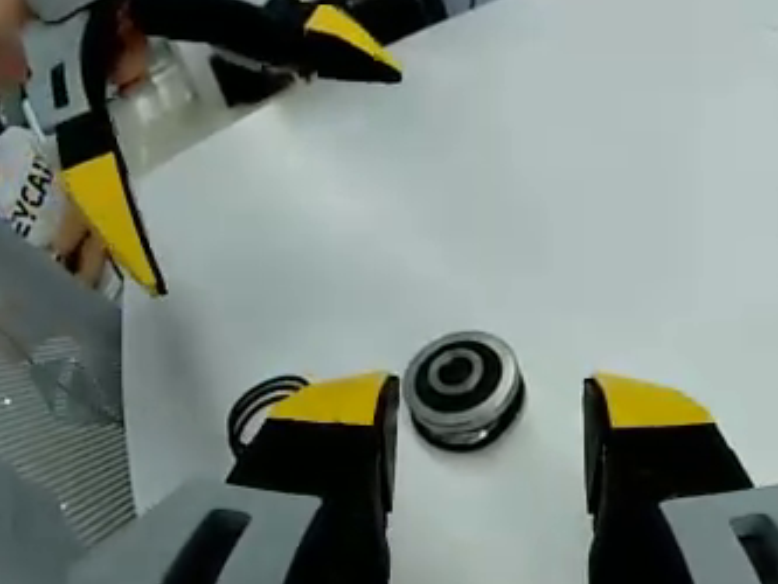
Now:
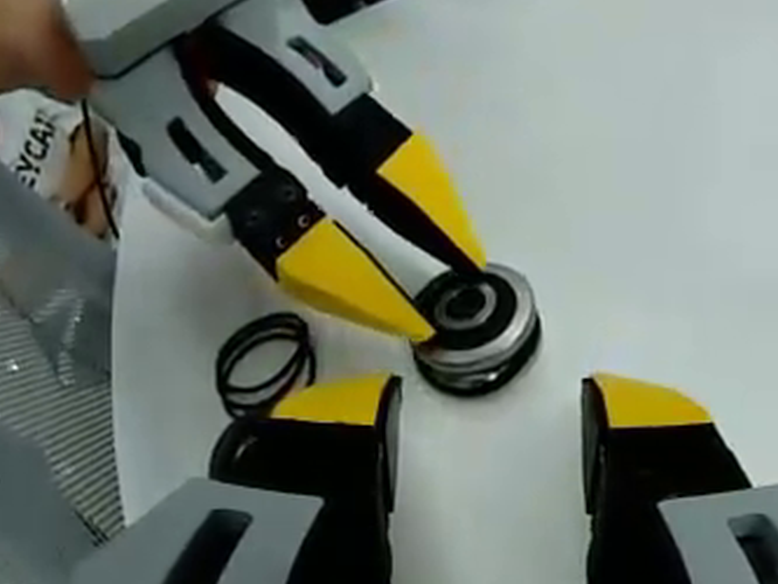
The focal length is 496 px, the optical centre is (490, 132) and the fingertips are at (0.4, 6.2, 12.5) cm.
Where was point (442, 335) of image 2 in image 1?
[435, 398]
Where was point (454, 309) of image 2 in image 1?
[445, 375]
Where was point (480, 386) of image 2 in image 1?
[471, 443]
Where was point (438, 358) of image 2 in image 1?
[430, 418]
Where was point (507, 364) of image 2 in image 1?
[496, 422]
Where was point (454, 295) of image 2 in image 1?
[445, 362]
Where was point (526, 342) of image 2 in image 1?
[513, 402]
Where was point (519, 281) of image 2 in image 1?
[504, 348]
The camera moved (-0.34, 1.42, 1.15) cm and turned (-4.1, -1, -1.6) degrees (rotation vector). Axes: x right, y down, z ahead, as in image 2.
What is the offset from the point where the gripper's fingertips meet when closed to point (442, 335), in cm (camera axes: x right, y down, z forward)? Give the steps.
In image 1: (435, 398)
Lens distortion: too large to triangulate
Depth ≈ 14.1 cm
Right of the camera ≈ -1.4 cm
Down from the camera ≈ 6.1 cm
Offset = (right, down, depth) - fingertips = (-1.4, 6.1, 14.1) - (0.4, 6.2, 12.5) = (-1.8, -0.1, 1.6) cm
Would the fingertips close on that exact spot? no
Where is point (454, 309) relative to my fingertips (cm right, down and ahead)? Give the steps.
In image 1: (445, 375)
Lens distortion: too large to triangulate
Depth ≈ 14.8 cm
Right of the camera ≈ -1.1 cm
Down from the camera ≈ 5.5 cm
Offset = (right, down, depth) - fingertips = (-1.1, 5.5, 14.8) - (0.4, 6.2, 12.5) = (-1.5, -0.7, 2.3) cm
Would the fingertips close on that exact spot? no
